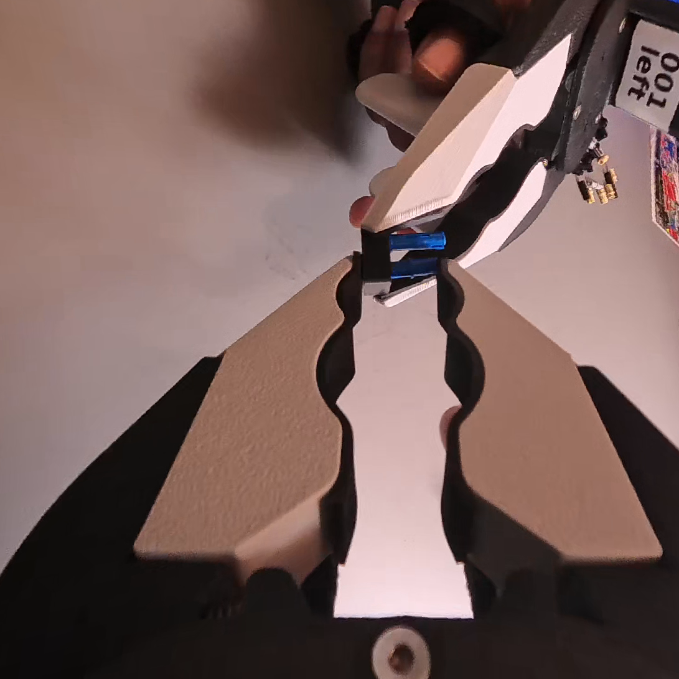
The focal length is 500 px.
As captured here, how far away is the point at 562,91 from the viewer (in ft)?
0.580

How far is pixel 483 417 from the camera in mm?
81

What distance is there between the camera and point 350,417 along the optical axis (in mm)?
223

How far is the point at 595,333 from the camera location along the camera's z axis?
0.342 m

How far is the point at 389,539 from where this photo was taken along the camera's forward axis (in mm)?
222

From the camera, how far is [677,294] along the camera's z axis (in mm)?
431

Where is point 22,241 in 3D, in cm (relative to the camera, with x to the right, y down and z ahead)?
(-9.7, -3.2, 17.1)

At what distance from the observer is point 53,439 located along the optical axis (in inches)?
6.57

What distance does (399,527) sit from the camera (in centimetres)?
22.5

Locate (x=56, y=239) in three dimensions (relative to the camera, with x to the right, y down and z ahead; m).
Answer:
(-0.090, -0.034, 0.177)

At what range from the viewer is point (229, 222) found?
8.23 inches

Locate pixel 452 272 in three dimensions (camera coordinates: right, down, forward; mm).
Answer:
(29, -17, 121)
